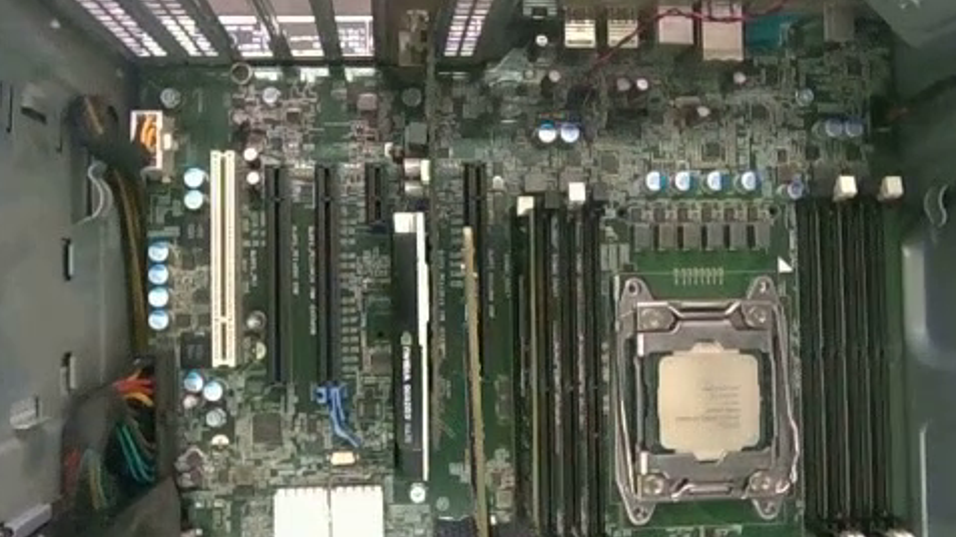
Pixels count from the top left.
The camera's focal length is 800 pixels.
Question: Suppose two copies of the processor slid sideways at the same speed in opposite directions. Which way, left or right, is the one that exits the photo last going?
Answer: left

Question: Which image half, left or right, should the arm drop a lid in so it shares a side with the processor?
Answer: right

